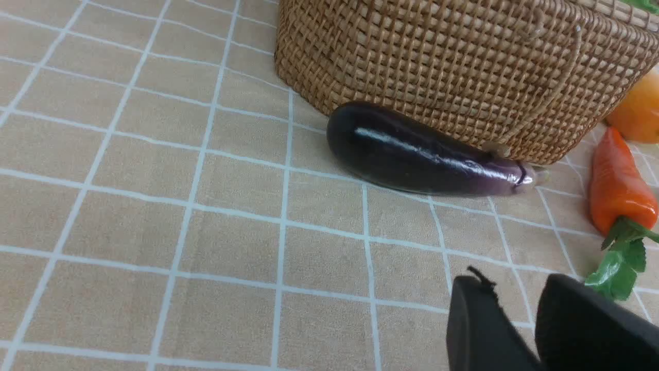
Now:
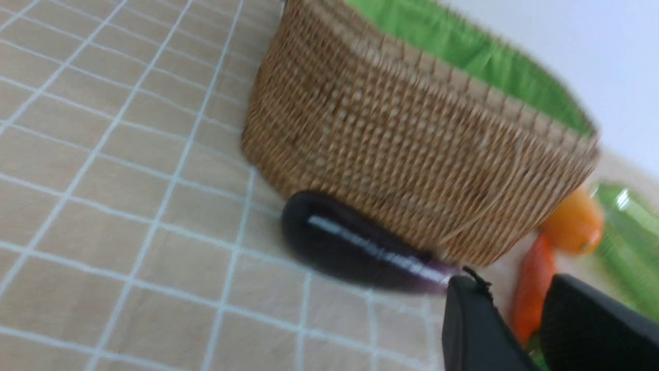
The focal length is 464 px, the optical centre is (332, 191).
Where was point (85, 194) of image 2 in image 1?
[128, 128]
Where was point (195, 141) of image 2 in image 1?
[228, 68]
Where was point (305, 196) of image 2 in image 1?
[347, 108]
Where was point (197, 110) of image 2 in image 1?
[225, 36]
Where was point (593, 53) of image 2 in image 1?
out of view
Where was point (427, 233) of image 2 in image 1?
[485, 135]
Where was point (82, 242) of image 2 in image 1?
[136, 173]
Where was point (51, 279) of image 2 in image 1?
[114, 209]
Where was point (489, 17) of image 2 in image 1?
out of view
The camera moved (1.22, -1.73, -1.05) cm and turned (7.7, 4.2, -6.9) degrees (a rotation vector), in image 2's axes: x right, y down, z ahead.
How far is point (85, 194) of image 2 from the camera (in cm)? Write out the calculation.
Same point in image 1: (128, 128)
Lens distortion: small
Without the rotation = (128, 128) rotated by (-7.7, -4.2, 6.9) degrees = (95, 163)
Shift in y = 163 - 194 = -31 px
Pixels from centre = 163 - 191 = -28 px
Depth = (focal length * move down - pixels from centre * move ahead) / shift = (464 * (-1.73) - (-28) * (-1.05)) / (-31) = (-802.72 - 29.4) / (-31) = -832.12 / (-31) = 26.8 cm
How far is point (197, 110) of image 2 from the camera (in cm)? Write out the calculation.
Same point in image 1: (225, 36)
Lens distortion: small
Without the rotation = (225, 36) rotated by (-7.7, -4.2, 6.9) degrees = (209, 87)
Shift in y = 87 - 110 = -23 px
Pixels from centre = 87 - 191 = -104 px
Depth = (focal length * move down - pixels from centre * move ahead) / shift = (464 * (-1.73) - (-104) * (-1.05)) / (-23) = (-802.72 - 109.2) / (-23) = -911.92 / (-23) = 39.6 cm
